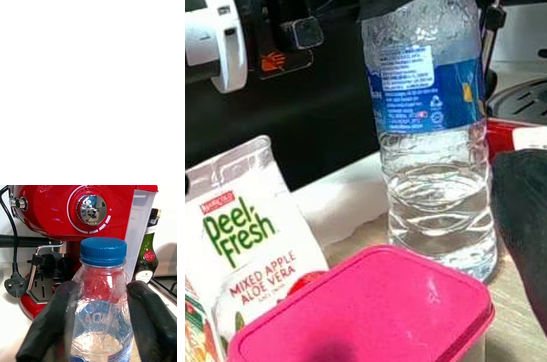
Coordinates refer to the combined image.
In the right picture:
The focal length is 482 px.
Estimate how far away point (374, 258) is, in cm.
22.7
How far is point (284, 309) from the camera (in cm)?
20.2
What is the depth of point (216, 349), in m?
0.222
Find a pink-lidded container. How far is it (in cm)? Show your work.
Position in the image: (363, 328)
Edges: (246, 325), (489, 325)
Apparent size = 489 - 246 = 243 px
Physical size ≈ 9.6 cm
Depth = focal length · physical size / apparent size = 482 · 9.6 / 243 = 19.0 cm
